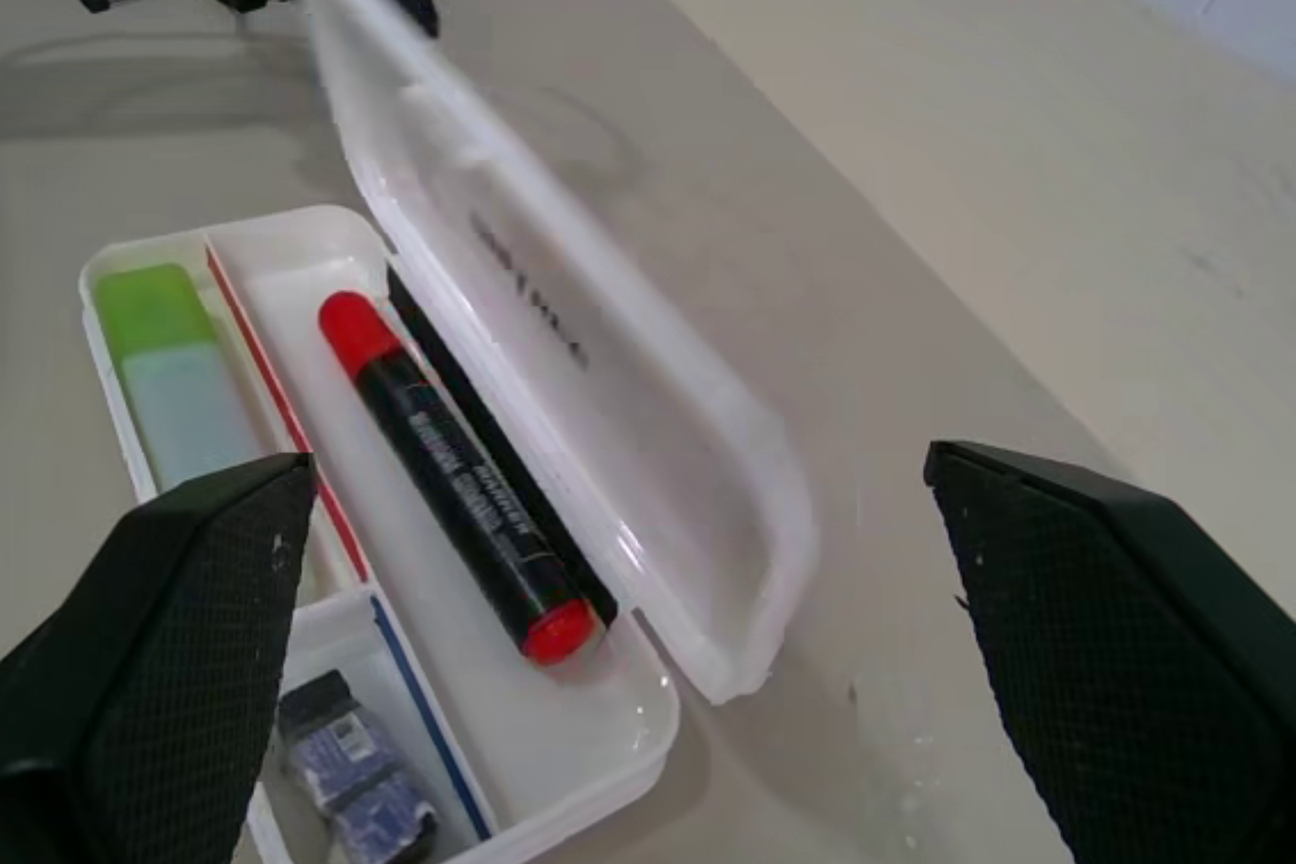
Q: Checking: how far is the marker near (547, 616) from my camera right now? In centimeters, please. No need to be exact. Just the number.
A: 20
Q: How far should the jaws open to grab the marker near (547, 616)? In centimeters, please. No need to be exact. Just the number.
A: 2
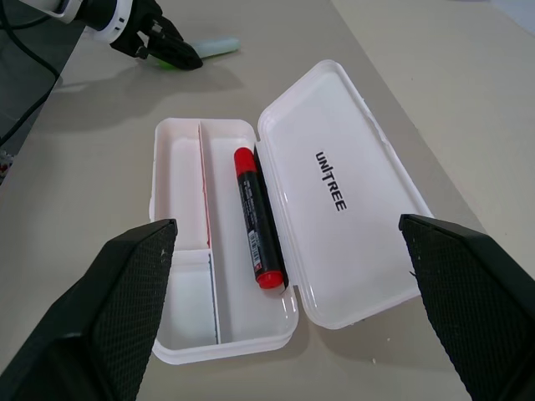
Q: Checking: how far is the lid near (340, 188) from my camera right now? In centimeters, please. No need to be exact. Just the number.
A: 22
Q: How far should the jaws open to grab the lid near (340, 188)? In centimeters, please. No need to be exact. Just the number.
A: 9
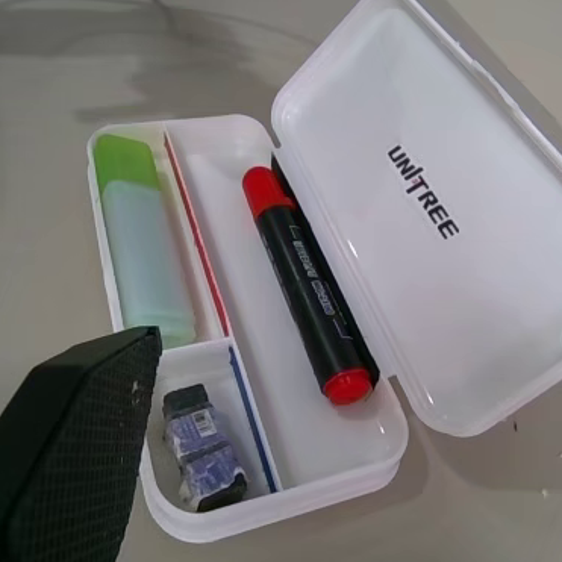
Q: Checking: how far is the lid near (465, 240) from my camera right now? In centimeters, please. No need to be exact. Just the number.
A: 22
